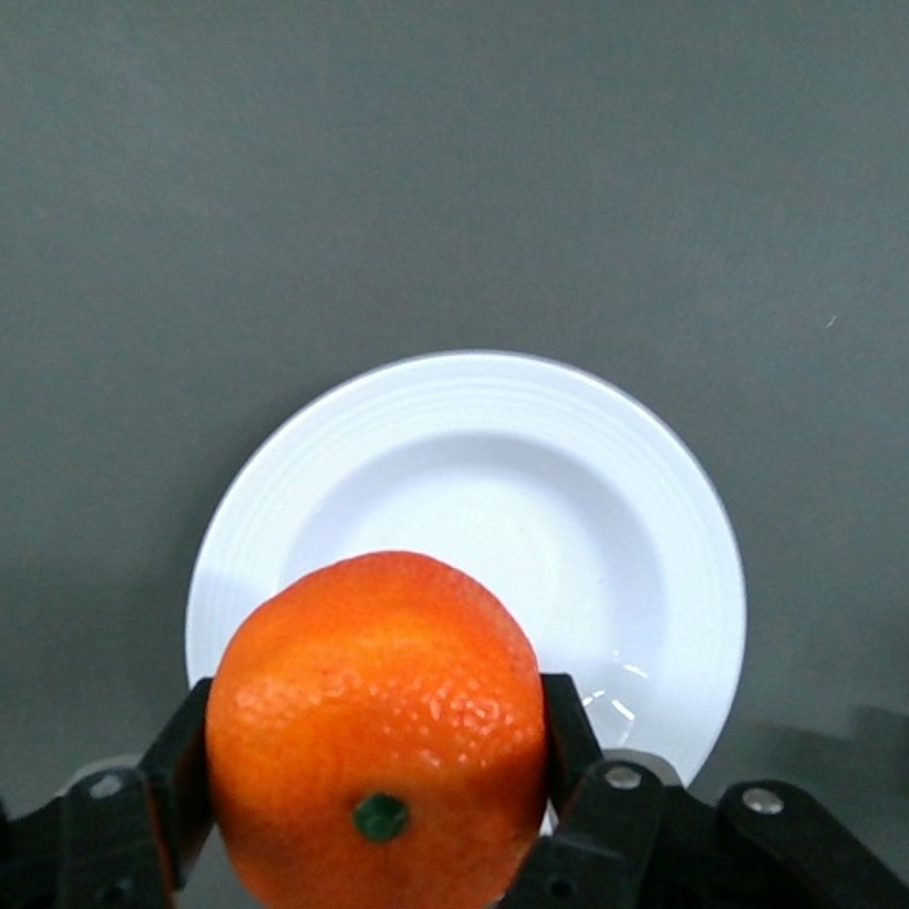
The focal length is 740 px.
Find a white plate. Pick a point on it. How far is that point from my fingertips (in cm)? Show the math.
Where the fingertips would meet: pixel (387, 739), depth ≈ 16.4 cm
White plate: pixel (506, 464), depth ≈ 29.8 cm
Forward = object depth - fingertip depth = 29.8 - 16.4 = 13.4 cm
Right of the fingertips ≈ 4.0 cm
Down from the fingertips ≈ -6.1 cm
Total distance = sqrt(forward^2 + right^2 + down^2) = sqrt(13.4^2 + 4.0^2 + (-6.1)^2) = 15.3 cm
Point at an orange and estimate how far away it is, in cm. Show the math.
Position in the image: (375, 724)
Edge pixels: (207, 730), (544, 730)
Apparent size = 544 - 207 = 337 px
True size ≈ 6.0 cm
Depth = focal length * true size / apparent size = 740 * 6.0 / 337 = 13.2 cm
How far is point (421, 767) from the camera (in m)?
0.120
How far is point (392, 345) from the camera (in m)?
0.306
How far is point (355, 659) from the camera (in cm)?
12.4
